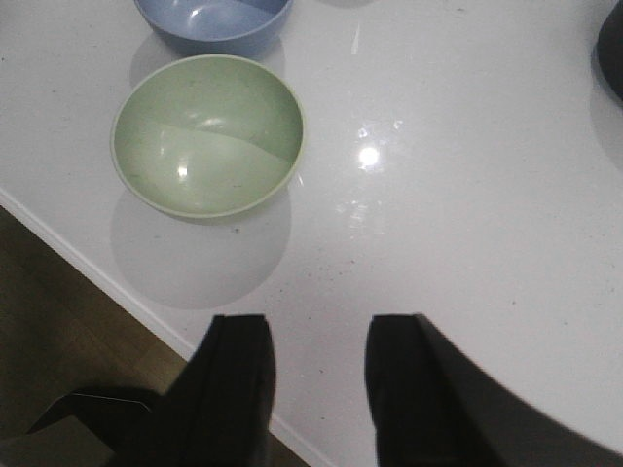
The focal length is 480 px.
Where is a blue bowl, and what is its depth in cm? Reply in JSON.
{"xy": [196, 26], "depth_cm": 44.7}
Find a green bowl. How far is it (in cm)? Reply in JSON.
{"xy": [206, 140], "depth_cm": 38.2}
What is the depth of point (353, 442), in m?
0.31
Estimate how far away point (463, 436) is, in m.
0.07
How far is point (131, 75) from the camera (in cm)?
42.3
